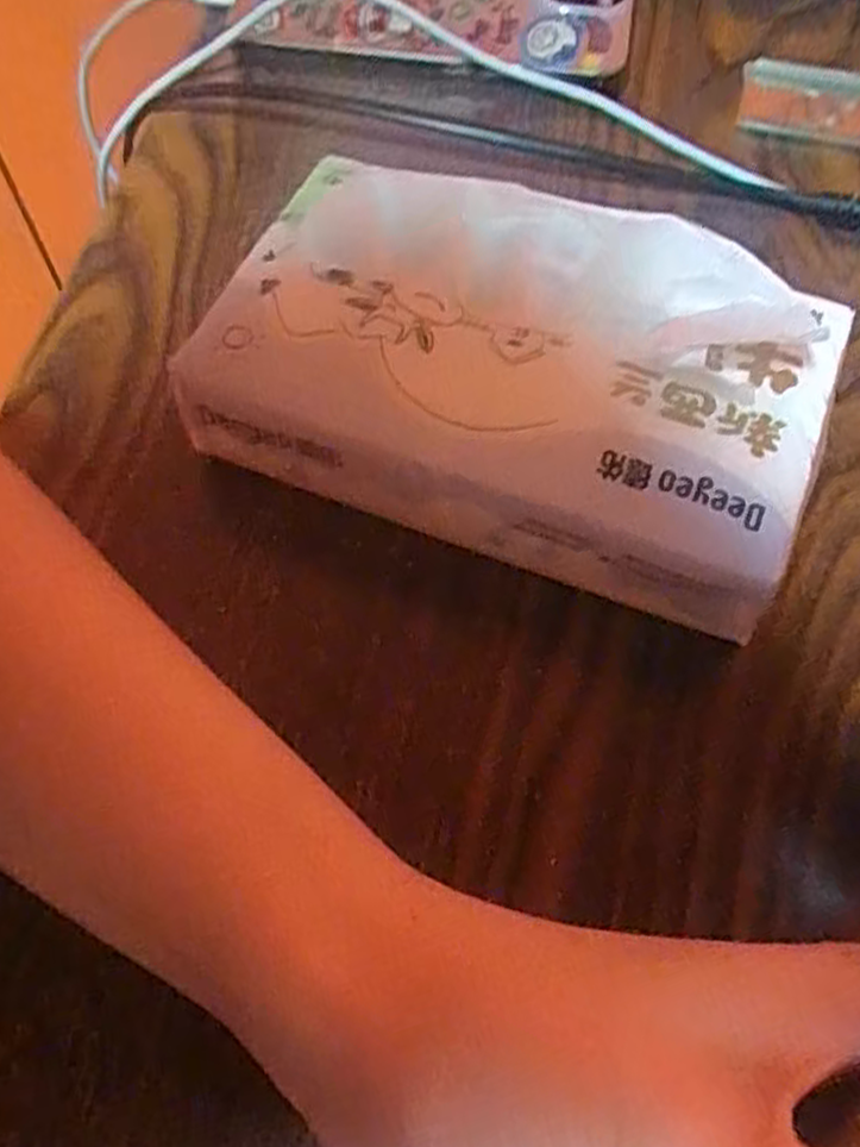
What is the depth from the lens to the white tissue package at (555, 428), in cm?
22.6
